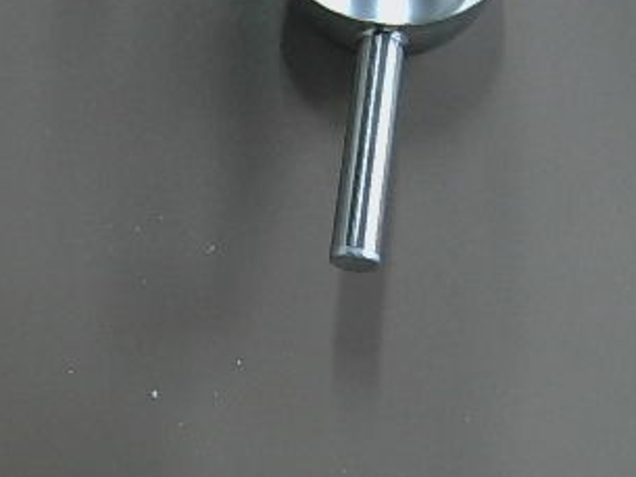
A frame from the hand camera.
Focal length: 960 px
Input: what is distance of the surface at [115, 375] to the camera
Measure in inches. Leave out the unit.
Output: 15.5
Input: Say the depth of the surface at [86, 405]. Measure in inches. Leave out the unit.
Output: 15.4
Input: Find the real distance, not the image one, between the surface at [228, 457] and the surface at [115, 375]. Measure in inches. Leave out the unit.
Output: 2.3
Input: what is distance of the surface at [536, 128] to the camera
Measure in inches. Leave out the unit.
Output: 16.6
Input: Checking: how far is the surface at [232, 205] from the surface at [347, 242]? Measure in inches. Leave out the unit.
Output: 3.1
Input: What's the camera depth reading for the surface at [347, 242]? Measure in inches. Leave out the unit.
Output: 13.8
Input: dist the surface at [255, 461] to the surface at [536, 128]? Measure in inches. Leave out the unit.
Output: 7.3
Input: How far from the camera would you say the surface at [255, 461] is? Measure in inches. Leave out the unit.
Output: 15.3
